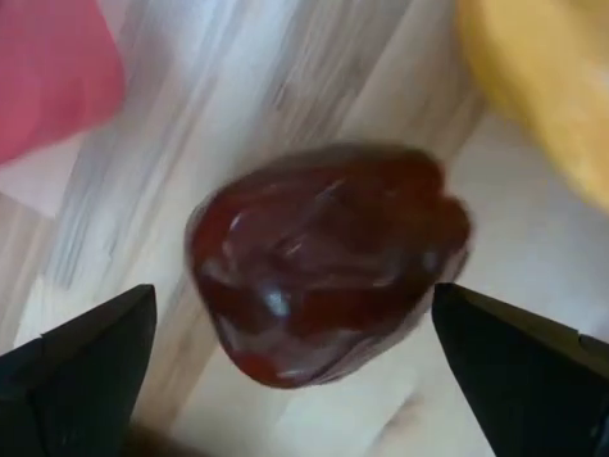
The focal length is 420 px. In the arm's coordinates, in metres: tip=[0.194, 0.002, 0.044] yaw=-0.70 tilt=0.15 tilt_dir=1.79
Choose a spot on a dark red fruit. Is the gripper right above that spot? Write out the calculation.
Dark red fruit: pixel (326, 262)
Where the gripper would land: (301, 302)
Error right in the picture: about 0.005 m
Error up in the picture: about 0.012 m
Picture right, in the arm's axes = (cos(yaw), sin(yaw)) = (cos(-0.70), sin(-0.70)) = (0.765, -0.644)
Picture up, in the arm's axes = (-sin(yaw), cos(yaw)) = (0.644, 0.765)
Move = error right * picture right + error up * picture up = 0.005 * (0.765, -0.644) + 0.012 * (0.644, 0.765) = (0.012, 0.006) m
New position = tip + move = (0.194, 0.002) + (0.012, 0.006) = (0.206, 0.008) m
Distance to move = sqrt(0.012^2 + 0.006^2) = 0.013 m
Lined up (within 0.02 m)? 0.013 < 0.02, so yes
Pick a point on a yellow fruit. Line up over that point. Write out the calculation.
Yellow fruit: pixel (580, 90)
Where the gripper would land: (301, 302)
Error right in the picture: about 0.062 m
Error up in the picture: about 0.054 m
Picture right, in the arm's axes = (cos(yaw), sin(yaw)) = (cos(-0.70), sin(-0.70)) = (0.765, -0.644)
Picture up, in the arm's axes = (-sin(yaw), cos(yaw)) = (0.644, 0.765)
Move = error right * picture right + error up * picture up = 0.062 * (0.765, -0.644) + 0.054 * (0.644, 0.765) = (0.082, 0.001) m
New position = tip + move = (0.194, 0.002) + (0.082, 0.001) = (0.276, 0.003) m
Distance to move = sqrt(0.082^2 + 0.001^2) = 0.082 m
Lined up before the move (within 0.02 m)? 0.082 >= 0.02, so no
